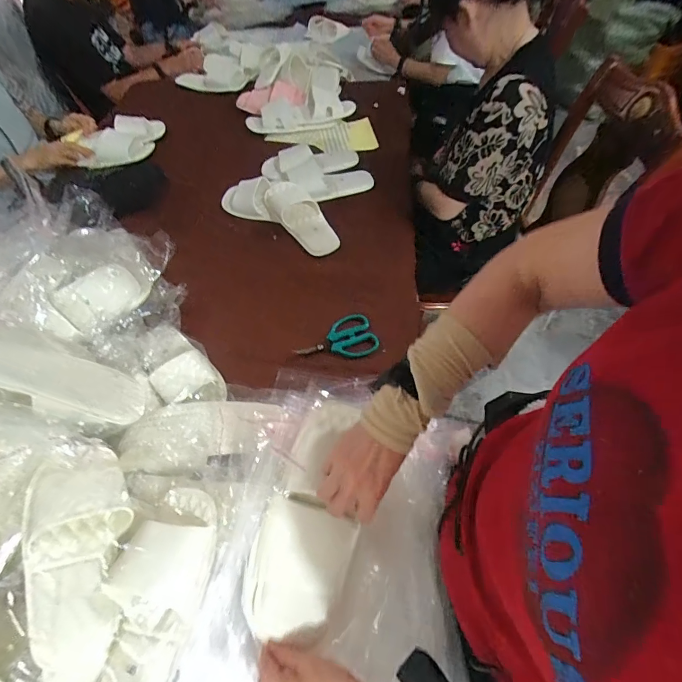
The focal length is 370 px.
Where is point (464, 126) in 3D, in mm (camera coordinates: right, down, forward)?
(276, -480, 840)

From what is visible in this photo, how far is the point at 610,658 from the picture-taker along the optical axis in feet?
0.568

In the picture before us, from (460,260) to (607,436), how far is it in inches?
36.31

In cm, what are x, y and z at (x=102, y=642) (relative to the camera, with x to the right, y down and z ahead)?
(-24.0, 30.4, 37.8)

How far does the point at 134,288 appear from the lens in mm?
670

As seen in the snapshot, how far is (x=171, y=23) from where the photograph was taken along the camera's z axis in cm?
206.2

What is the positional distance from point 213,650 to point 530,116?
1022mm

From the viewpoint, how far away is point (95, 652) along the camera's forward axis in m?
0.370

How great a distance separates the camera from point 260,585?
41.7 cm

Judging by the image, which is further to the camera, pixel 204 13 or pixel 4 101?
pixel 204 13

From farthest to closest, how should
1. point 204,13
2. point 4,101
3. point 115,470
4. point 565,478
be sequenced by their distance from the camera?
point 204,13, point 4,101, point 115,470, point 565,478

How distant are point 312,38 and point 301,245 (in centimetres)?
181.6

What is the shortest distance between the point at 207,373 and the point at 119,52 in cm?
187.4

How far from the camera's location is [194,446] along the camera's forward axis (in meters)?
0.510

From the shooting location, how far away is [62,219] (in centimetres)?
79.2

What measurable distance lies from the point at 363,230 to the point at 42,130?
113.9 cm

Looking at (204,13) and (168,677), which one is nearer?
(168,677)

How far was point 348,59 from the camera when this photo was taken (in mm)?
1728

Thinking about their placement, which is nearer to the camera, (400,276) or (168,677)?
(168,677)

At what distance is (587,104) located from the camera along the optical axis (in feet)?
3.197

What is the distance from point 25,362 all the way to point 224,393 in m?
0.261

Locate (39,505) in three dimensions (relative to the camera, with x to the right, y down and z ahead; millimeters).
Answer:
(-332, 181, 412)

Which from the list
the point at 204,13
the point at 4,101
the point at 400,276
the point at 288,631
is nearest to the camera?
the point at 288,631
